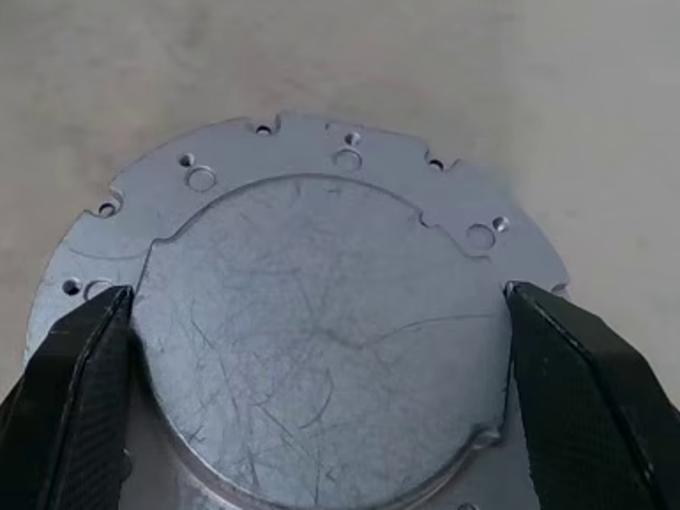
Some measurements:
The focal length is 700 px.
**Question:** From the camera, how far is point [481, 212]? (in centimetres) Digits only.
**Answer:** 12.0

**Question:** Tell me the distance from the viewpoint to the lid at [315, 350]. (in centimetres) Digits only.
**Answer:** 10.2

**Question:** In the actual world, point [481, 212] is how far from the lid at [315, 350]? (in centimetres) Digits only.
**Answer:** 3.8

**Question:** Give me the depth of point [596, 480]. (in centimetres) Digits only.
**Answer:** 8.2

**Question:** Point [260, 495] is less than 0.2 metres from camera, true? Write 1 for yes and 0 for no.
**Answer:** 1

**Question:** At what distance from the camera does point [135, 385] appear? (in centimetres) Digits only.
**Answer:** 10.0

